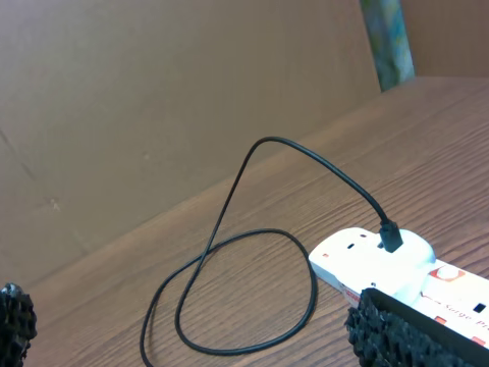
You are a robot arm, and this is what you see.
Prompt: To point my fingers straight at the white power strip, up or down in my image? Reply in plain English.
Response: It has to go down to point at the white power strip.

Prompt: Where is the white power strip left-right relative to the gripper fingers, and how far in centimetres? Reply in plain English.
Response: Best guess: 18.6 cm right.

